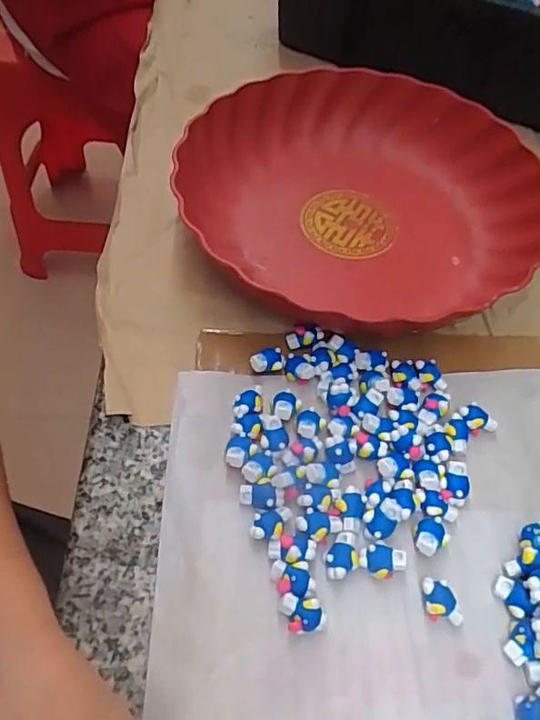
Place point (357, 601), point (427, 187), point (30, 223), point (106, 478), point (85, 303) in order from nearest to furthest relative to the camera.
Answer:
point (357, 601), point (106, 478), point (427, 187), point (30, 223), point (85, 303)

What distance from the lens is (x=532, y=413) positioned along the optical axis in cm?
31.0

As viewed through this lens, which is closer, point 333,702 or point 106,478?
point 333,702

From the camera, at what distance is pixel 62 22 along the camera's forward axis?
2.682 ft

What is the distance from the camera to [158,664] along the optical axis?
9.26 inches

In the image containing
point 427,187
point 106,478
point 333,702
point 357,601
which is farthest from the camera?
point 427,187

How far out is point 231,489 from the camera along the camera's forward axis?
0.274 meters

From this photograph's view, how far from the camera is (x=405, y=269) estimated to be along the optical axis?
373 mm

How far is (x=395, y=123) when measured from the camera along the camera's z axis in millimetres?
424

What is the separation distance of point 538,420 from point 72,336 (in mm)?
1346

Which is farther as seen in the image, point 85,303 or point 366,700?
point 85,303

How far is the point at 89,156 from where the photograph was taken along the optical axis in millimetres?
1479

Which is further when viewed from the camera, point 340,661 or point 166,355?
point 166,355

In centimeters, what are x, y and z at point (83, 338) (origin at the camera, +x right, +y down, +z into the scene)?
(-50.4, -5.8, 146.2)

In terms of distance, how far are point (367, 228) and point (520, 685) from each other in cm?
28.1

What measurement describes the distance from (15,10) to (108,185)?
72.5 cm

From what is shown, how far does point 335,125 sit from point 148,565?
35.1 centimetres

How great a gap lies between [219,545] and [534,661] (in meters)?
0.146

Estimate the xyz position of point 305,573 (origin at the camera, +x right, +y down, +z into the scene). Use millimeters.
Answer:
(16, 96, 245)

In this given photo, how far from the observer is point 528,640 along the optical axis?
23.5 centimetres

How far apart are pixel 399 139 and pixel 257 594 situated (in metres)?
0.349

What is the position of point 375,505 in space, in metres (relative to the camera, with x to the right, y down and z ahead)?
(0.052, 0.071, 0.265)

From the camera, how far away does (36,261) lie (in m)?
1.280
